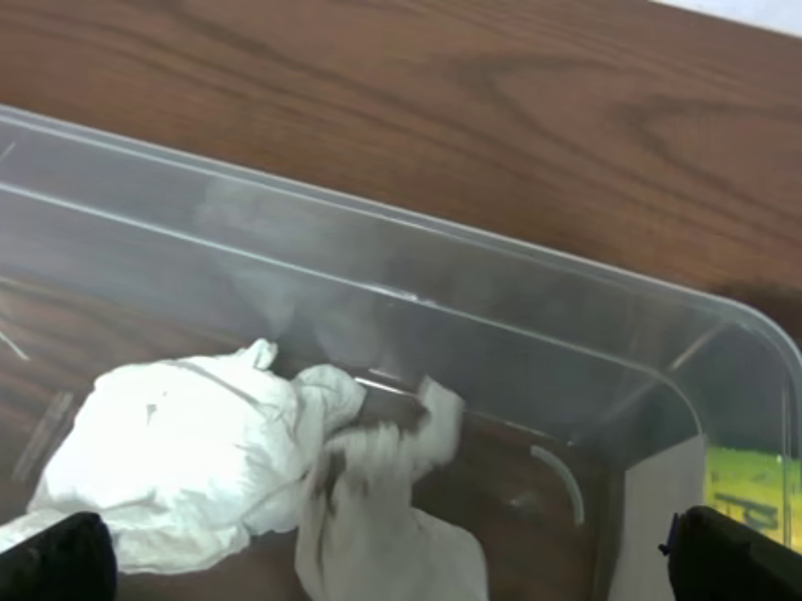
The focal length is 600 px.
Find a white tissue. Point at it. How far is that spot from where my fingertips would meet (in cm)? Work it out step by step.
Where the fingertips would meet: pixel (380, 543), depth: about 9.5 cm
White tissue: pixel (184, 456), depth: about 18.8 cm
Ahead = object depth - fingertip depth = 18.8 - 9.5 = 9.3 cm
Right of the fingertips: about -6.3 cm
Down from the fingertips: about 0.6 cm
Total distance = sqrt(ahead^2 + right^2 + down^2) = sqrt(9.3^2 + (-6.3)^2 + 0.6^2) = 11.2 cm
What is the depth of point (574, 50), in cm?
32.3
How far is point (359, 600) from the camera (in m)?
0.165
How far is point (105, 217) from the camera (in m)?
0.187
